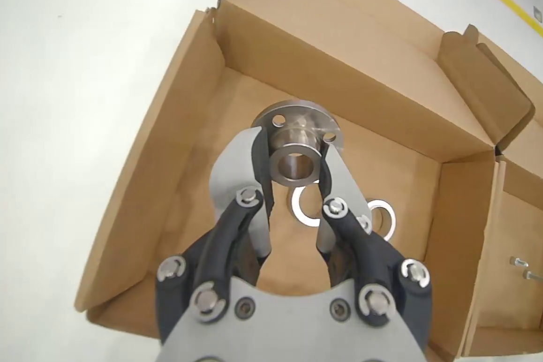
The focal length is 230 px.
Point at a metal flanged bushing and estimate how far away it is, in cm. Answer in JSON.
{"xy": [298, 127], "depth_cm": 12.2}
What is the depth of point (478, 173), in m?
0.244
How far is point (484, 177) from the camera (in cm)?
23.7
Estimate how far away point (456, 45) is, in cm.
34.7
